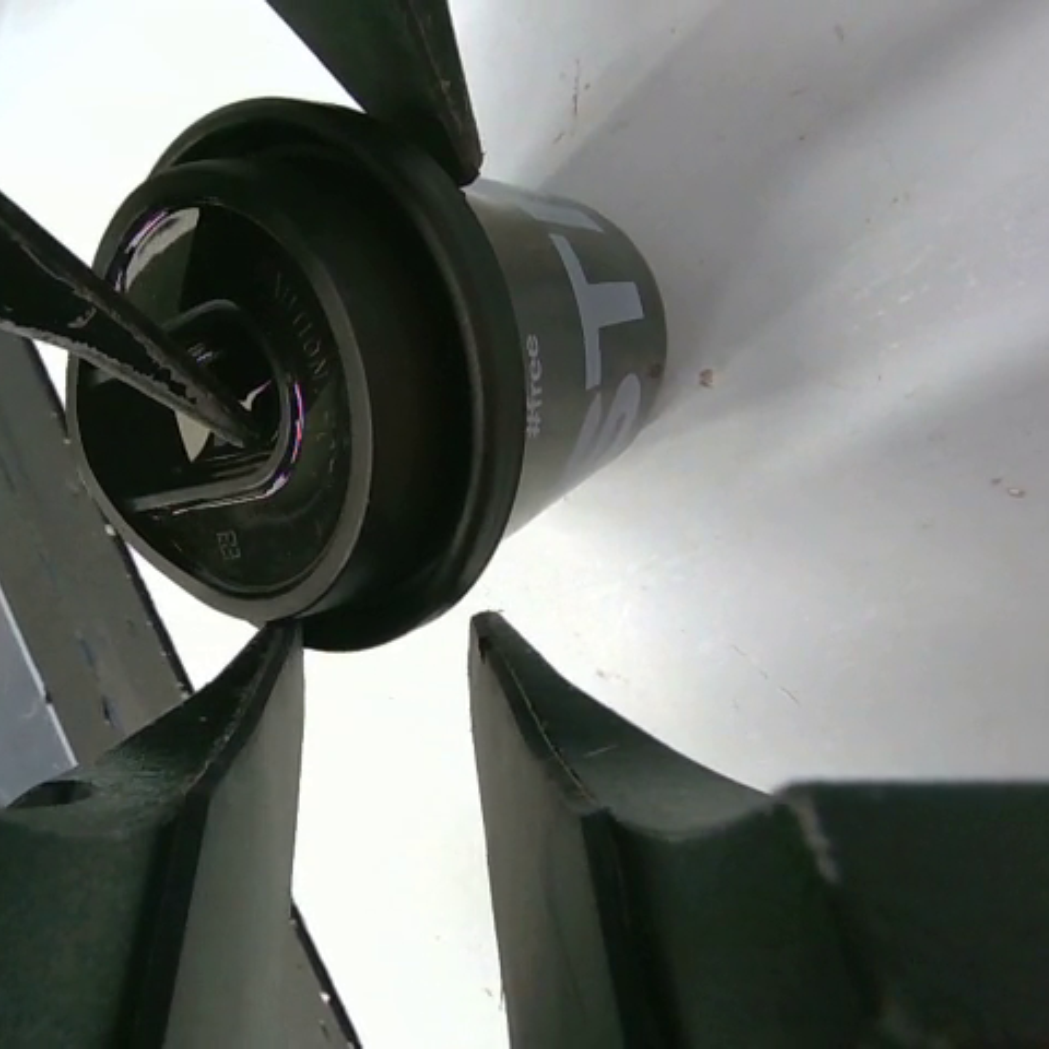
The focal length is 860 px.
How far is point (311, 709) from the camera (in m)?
0.30
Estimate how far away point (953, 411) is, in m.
0.16
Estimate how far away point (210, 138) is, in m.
0.13
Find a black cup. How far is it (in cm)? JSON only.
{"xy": [444, 348], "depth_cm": 11.8}
